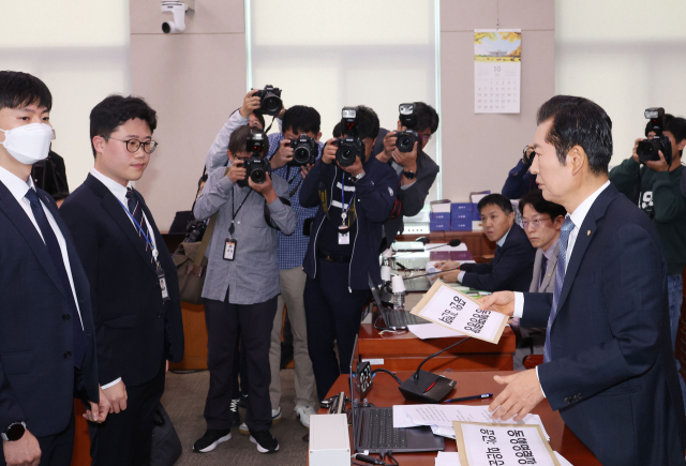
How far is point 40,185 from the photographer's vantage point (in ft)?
12.6

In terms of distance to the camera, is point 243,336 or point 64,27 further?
point 64,27

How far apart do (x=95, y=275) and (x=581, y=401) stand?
1419mm

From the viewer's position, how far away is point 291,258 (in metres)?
3.25

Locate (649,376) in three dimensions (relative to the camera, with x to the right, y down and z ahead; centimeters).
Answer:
(69, 32, 131)

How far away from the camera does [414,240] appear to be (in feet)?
15.0

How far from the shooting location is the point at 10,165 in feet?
4.94

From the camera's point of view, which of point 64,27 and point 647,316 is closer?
point 647,316

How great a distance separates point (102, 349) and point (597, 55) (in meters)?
4.80

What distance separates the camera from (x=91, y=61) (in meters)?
5.07

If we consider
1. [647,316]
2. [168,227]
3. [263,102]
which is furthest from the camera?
[168,227]

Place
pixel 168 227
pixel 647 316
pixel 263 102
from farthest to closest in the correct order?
pixel 168 227 → pixel 263 102 → pixel 647 316

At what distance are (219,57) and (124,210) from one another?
3261mm

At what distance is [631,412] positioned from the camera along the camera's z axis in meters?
1.30

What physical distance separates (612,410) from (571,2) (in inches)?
181

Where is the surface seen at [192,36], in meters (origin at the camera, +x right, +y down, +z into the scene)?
(-1.26, -1.64, 4.84)

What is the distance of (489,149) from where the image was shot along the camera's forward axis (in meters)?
4.94

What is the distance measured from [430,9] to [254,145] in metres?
2.85

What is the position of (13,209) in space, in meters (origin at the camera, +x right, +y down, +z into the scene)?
(-0.82, -0.06, 1.45)

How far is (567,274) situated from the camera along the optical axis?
136 cm

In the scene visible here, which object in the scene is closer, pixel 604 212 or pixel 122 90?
pixel 604 212

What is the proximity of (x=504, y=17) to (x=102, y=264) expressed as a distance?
4135 millimetres

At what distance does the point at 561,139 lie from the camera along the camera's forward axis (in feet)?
4.46
